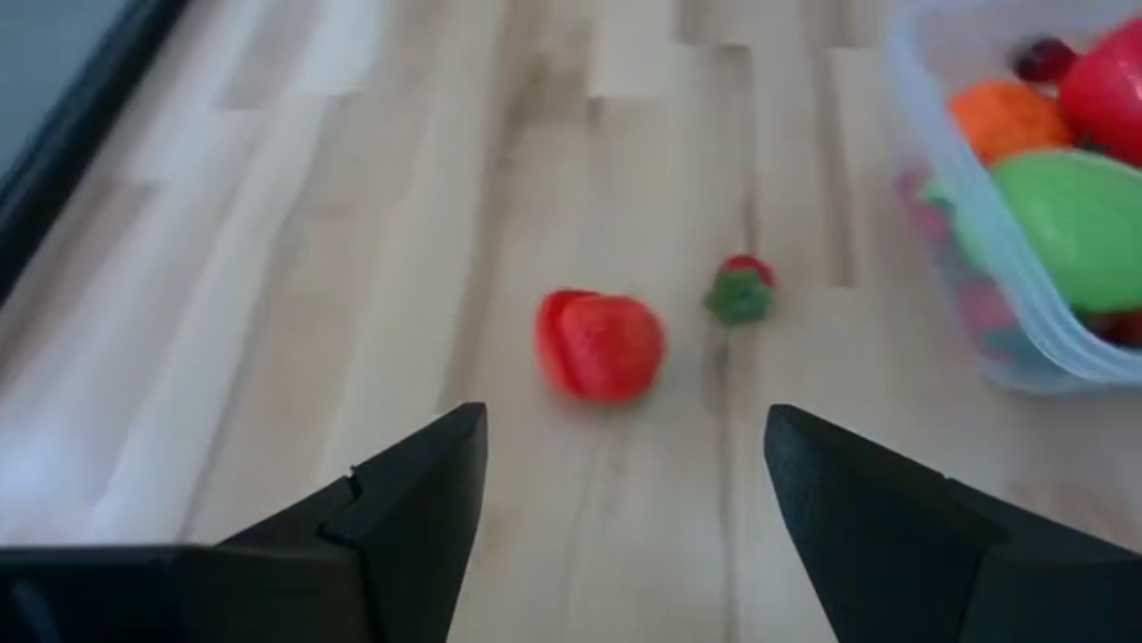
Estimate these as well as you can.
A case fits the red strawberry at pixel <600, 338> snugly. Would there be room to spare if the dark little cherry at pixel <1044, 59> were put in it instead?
yes
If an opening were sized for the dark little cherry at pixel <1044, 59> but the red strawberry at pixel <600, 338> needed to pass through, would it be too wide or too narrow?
too narrow
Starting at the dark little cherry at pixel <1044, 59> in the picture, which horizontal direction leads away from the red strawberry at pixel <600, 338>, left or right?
right
